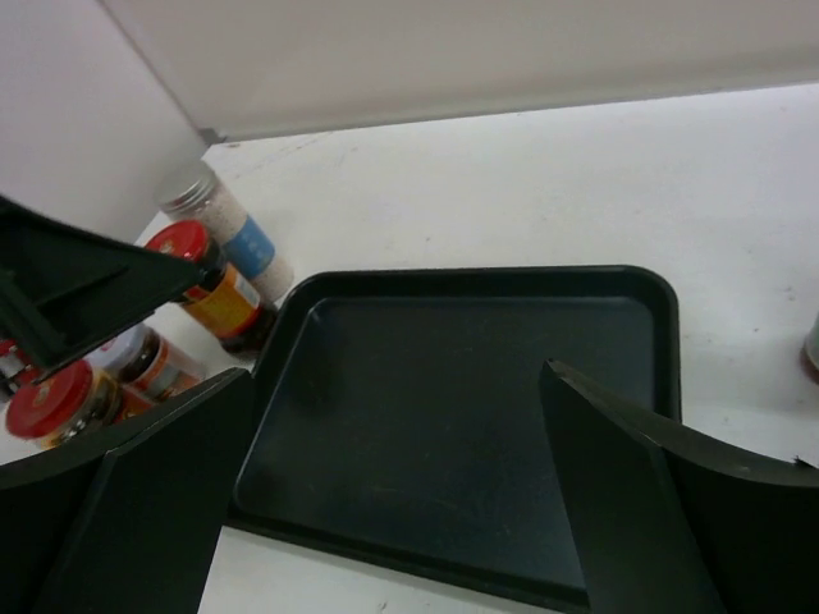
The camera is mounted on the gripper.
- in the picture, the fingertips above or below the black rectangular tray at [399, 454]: above
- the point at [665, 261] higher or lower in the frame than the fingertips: higher
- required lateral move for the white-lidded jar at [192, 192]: left
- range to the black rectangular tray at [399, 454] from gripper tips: 24.5 centimeters
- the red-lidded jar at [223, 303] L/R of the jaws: left
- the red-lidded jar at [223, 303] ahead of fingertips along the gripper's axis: 20.4 centimeters
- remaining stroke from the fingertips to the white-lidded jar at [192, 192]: 27.2 centimeters
